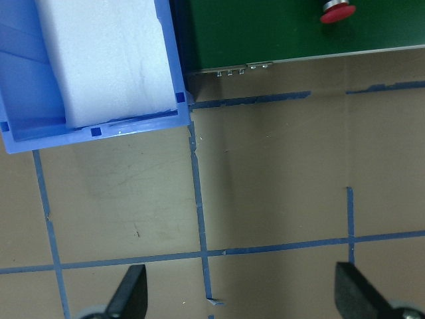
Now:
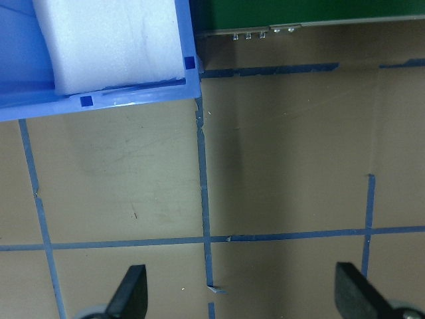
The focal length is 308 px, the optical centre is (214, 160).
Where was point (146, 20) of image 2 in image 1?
[143, 63]
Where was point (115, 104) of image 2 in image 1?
[120, 133]
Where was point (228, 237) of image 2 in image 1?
[224, 251]
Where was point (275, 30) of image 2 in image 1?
[251, 67]
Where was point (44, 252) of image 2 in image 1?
[54, 272]
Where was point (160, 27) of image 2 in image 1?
[155, 68]
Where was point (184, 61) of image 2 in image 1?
[175, 96]
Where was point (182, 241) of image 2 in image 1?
[181, 256]
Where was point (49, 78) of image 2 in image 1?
[60, 114]
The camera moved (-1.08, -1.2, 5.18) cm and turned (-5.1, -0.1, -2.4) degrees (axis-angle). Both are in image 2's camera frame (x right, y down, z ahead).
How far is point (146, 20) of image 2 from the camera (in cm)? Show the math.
Same point in image 1: (143, 63)
Lens distortion: small
Without the rotation = (143, 63) rotated by (5.1, 0.1, 2.4) degrees = (146, 29)
Disparity in y = 29 - 20 = 9 px, too small to triangulate
Estimated depth: about 35.3 cm
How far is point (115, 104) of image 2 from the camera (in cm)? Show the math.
Same point in image 1: (120, 133)
Lens distortion: small
Without the rotation = (120, 133) rotated by (5.1, 0.1, 2.4) degrees = (121, 101)
Disparity in x = 121 - 115 = 6 px, too small to triangulate
Estimated depth: about 27.1 cm
